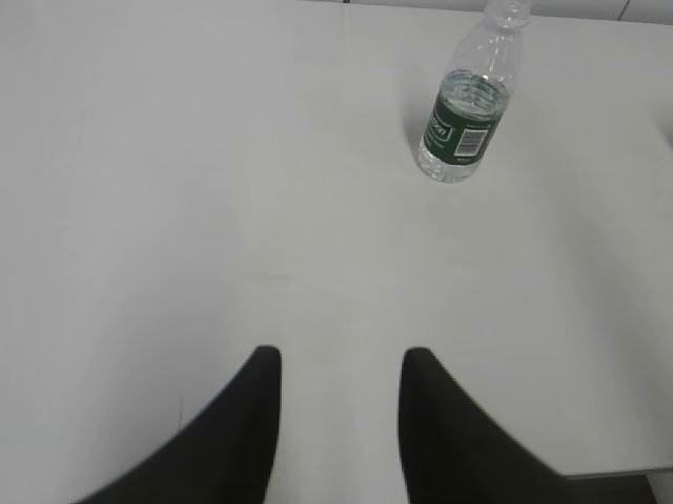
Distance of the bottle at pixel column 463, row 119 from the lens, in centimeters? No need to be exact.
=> 42 cm.
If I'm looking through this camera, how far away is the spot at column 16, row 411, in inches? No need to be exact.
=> 12 in.
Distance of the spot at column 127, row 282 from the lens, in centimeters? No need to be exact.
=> 38 cm.
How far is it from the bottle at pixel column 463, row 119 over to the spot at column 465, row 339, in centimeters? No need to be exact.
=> 18 cm.
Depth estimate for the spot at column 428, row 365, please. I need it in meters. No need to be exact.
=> 0.11 m.
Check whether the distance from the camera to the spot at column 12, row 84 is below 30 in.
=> Yes.
